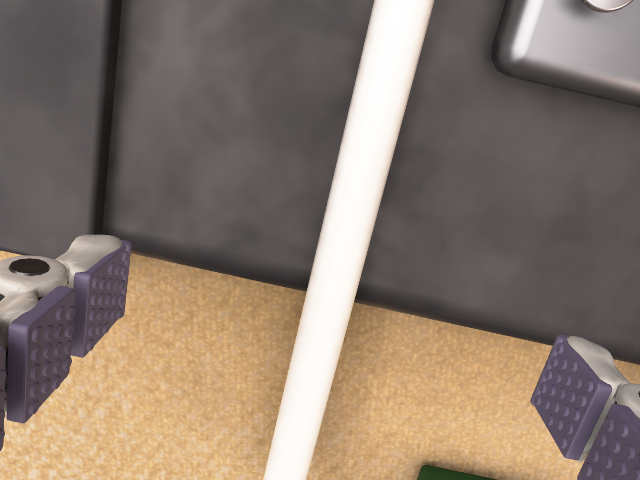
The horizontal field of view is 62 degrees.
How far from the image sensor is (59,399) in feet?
0.903

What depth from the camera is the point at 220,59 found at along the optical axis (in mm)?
183

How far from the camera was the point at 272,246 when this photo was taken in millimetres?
205

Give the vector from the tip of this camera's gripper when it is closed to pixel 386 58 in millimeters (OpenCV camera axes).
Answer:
(15, -78, 16)

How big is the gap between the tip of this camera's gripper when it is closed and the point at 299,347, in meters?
0.060

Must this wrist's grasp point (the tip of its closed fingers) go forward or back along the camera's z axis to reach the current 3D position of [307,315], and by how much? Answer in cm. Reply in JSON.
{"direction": "forward", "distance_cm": 5.1}

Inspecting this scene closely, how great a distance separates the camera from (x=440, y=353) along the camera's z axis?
0.841 ft

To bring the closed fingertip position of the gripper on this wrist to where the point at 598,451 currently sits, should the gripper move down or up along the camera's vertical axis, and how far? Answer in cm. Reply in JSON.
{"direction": "down", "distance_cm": 2.4}

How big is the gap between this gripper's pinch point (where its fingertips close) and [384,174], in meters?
0.058

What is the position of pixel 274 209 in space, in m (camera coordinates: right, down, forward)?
(-0.017, -0.011, 0.200)

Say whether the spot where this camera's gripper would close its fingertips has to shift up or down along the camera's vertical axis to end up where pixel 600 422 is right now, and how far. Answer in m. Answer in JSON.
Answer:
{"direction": "down", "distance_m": 0.020}

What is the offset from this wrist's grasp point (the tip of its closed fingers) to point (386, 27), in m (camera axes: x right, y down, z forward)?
(0.015, -0.087, 0.014)

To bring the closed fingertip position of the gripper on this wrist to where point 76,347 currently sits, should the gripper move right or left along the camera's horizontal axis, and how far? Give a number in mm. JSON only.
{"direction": "left", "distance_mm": 62}

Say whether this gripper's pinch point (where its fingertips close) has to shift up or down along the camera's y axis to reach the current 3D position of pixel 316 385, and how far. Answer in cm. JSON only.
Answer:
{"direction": "down", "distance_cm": 3.3}

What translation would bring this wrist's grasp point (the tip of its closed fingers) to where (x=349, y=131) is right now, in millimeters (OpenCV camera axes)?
(5, -58, 28)

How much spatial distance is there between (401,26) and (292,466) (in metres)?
0.170

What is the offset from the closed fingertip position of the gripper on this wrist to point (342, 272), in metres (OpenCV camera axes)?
(0.003, -0.011, 0.041)

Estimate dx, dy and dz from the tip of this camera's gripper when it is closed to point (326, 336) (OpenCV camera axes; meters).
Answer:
(-0.003, 0.013, 0.049)
